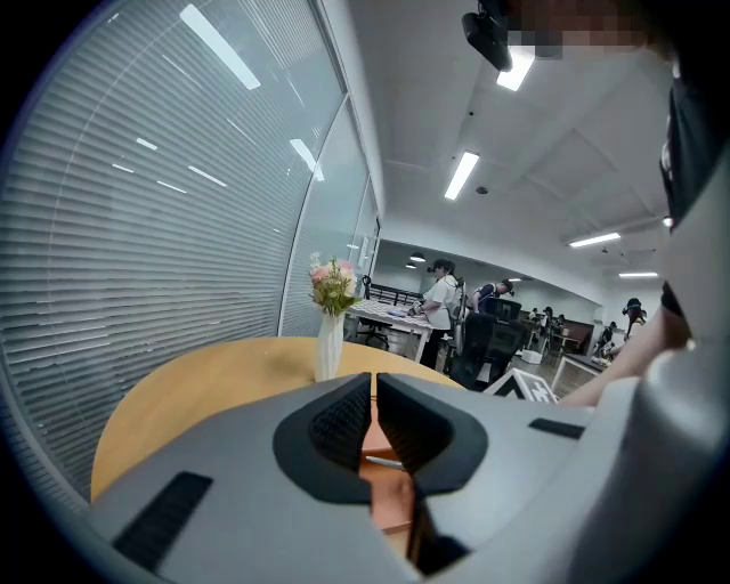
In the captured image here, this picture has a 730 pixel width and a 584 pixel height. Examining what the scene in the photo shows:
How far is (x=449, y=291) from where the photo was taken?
2.014 meters

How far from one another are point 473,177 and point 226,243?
423.8 cm

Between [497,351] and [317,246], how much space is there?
1.578m

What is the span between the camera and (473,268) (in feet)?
16.637

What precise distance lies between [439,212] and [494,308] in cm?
337.4

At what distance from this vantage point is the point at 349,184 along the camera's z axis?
4.692 feet

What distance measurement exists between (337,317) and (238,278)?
1.530ft

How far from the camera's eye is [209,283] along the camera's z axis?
0.465 metres

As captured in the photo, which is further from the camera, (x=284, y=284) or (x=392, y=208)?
(x=392, y=208)

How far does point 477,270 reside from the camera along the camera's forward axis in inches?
199.19

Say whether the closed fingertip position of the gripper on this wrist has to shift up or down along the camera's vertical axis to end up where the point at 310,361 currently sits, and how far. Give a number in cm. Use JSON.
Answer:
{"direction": "down", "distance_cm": 20.8}

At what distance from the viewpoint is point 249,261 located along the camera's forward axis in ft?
2.054

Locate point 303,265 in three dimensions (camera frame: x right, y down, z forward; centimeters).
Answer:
(-40.0, -17.0, 105.9)

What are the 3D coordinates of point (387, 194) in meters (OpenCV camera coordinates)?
(0.449, -2.107, 3.424)

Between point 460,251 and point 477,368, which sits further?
point 460,251

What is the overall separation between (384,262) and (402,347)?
2777 mm

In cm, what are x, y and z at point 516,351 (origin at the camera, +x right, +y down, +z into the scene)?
(118.4, 47.8, 107.0)

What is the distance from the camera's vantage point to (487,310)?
3.791ft

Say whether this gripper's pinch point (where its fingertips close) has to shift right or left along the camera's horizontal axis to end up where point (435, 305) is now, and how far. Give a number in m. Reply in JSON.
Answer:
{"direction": "right", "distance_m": 0.840}

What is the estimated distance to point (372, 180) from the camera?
6.925 feet

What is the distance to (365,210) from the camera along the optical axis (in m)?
2.177

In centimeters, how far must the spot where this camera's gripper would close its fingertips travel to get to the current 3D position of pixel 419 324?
169.6

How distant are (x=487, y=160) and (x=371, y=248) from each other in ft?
9.149

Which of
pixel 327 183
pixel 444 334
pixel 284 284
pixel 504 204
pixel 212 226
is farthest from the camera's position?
pixel 504 204

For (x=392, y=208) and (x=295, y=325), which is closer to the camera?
(x=295, y=325)

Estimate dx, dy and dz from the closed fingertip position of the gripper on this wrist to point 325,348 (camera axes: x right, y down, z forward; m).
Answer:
(-0.118, 0.101, 0.336)

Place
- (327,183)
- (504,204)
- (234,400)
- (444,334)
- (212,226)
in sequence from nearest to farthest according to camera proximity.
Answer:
1. (234,400)
2. (212,226)
3. (327,183)
4. (444,334)
5. (504,204)
